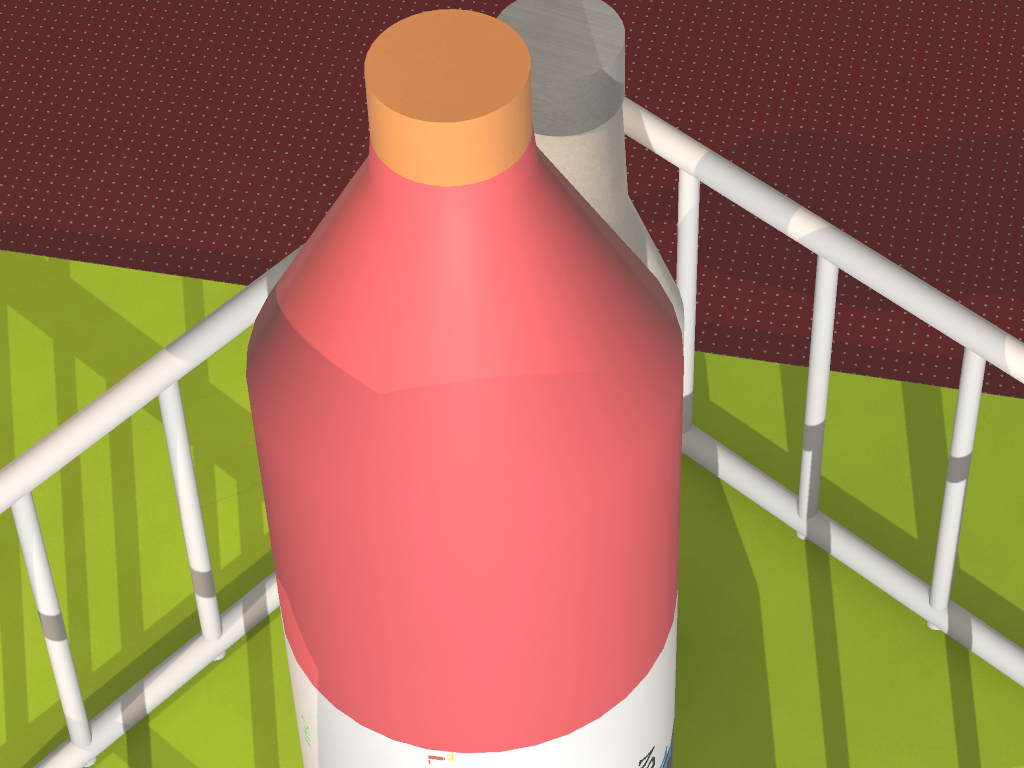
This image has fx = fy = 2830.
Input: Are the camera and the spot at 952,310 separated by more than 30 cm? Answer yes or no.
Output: yes
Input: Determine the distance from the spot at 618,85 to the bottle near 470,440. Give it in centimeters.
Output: ~13.1 cm
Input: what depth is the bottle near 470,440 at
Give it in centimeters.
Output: That's 53.3 cm.
